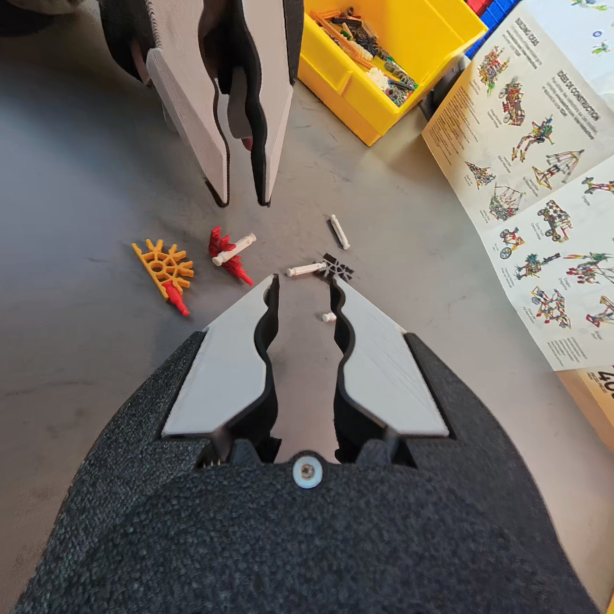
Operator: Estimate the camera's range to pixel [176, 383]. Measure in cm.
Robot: 7.5 centimeters.
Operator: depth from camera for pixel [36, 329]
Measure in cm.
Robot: 12.0 centimeters.
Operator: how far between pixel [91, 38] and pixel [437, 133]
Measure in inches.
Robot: 15.4 inches.
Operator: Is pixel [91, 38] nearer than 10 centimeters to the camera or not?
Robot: No.
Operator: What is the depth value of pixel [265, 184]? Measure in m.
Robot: 0.150 meters.
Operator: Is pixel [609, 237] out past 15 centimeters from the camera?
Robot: Yes.
